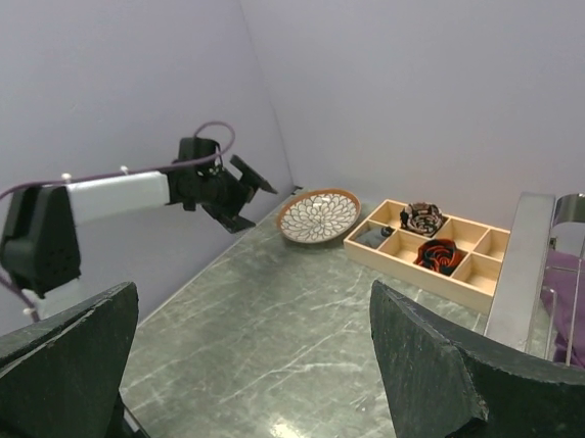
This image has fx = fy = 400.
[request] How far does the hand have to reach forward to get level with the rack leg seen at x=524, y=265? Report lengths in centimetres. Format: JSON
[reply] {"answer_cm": 5.4}
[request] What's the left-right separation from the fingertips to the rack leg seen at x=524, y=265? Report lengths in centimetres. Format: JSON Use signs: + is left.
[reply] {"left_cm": -15.1}
